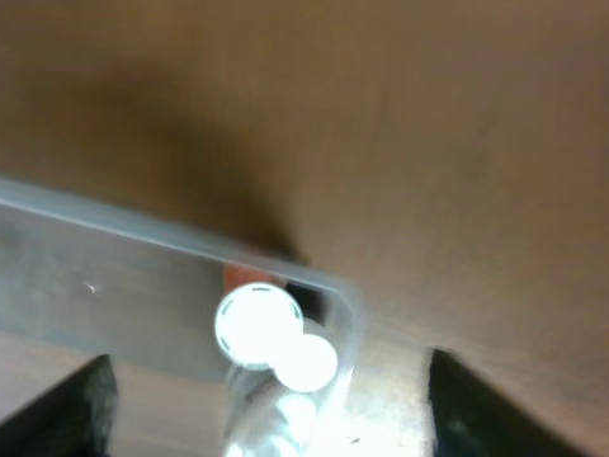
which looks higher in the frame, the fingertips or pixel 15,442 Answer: the fingertips
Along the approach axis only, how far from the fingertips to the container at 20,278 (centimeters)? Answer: 17.4 cm
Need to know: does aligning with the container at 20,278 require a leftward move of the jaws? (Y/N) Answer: Y
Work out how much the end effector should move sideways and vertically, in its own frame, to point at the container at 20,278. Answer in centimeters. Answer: left by 16.6 cm and down by 8.2 cm
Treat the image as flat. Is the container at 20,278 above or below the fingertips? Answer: above
